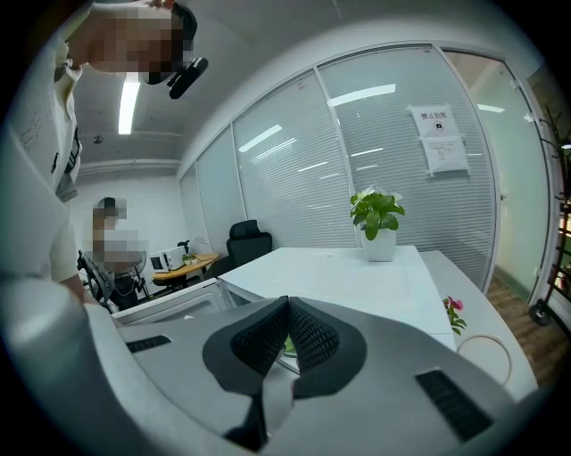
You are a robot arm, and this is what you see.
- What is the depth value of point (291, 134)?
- 40.4 in
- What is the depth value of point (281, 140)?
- 42.8 in
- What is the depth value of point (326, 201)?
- 39.0 in
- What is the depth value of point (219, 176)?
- 65.1 in
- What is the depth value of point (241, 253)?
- 53.7 in
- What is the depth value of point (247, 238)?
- 52.6 in
